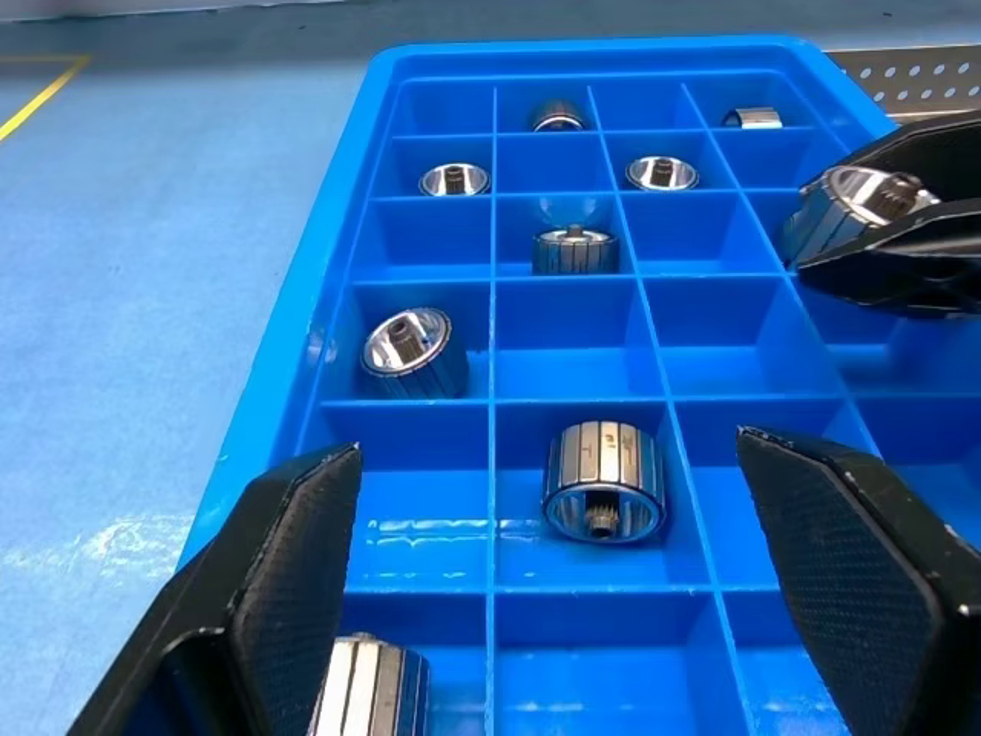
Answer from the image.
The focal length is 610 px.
1. Ignore everything else; how wide is the metal roller at pixel x=604, y=474?
roughly 3.1 centimetres
